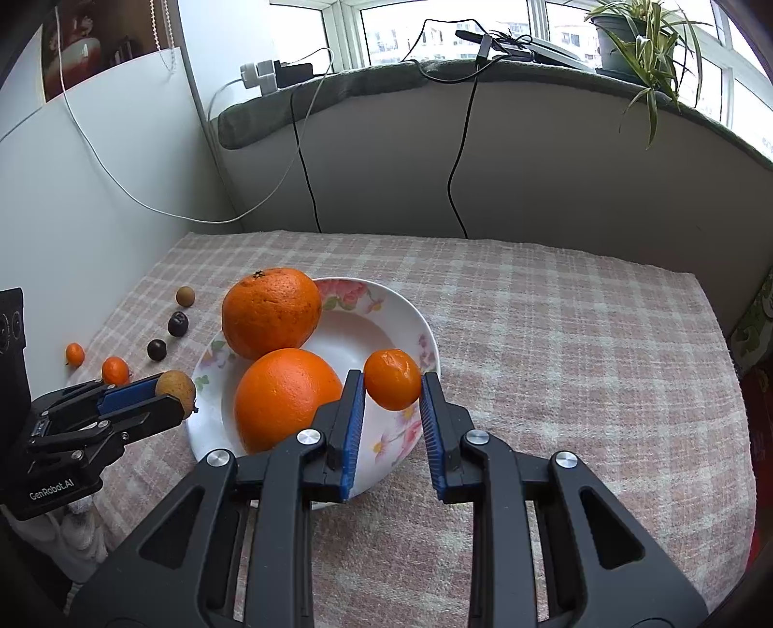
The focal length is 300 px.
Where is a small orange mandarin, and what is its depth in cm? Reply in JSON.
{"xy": [392, 379], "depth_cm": 11.0}
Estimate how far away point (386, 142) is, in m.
0.367
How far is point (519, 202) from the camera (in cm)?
36.1
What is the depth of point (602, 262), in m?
0.252
